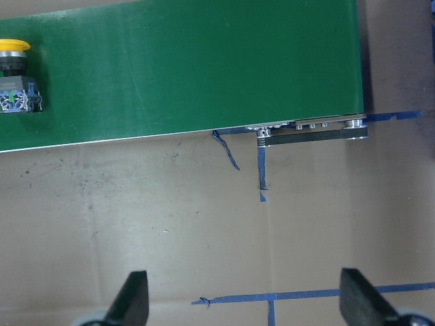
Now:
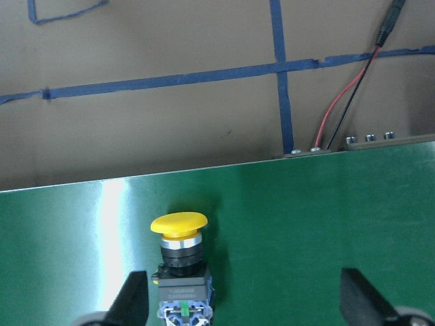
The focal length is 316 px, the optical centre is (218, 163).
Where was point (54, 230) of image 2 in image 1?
[83, 43]
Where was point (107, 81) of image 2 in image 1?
out of view
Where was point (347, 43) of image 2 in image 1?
out of view
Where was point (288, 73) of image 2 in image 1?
out of view
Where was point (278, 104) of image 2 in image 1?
out of view
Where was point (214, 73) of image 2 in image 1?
out of view
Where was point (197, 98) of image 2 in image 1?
out of view
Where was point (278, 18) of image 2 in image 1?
out of view
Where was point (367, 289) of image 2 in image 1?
on the gripper
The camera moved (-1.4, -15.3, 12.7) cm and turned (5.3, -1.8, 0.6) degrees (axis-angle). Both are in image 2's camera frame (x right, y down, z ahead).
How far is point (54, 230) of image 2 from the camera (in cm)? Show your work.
Match in image 1: (83, 43)
Lens distortion: small
Without the rotation = (83, 43) rotated by (-5.3, 1.8, -0.6) degrees = (97, 78)
Parallax in y = 78 - 230 = -152 px
Pixels from centre = 78 - 163 = -85 px
Depth = (focal length * move down - pixels from centre * move ahead) / parallax = (316 * (-15.3) - (-85) * 12.7) / (-152) = (-4834.8 - (-1079.5)) / (-152) = -3755.3 / (-152) = 24.7 cm
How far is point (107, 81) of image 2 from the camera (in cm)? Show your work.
Match in image 1: out of view, so can't triangulate
Depth by eye ≈ 31.5 cm
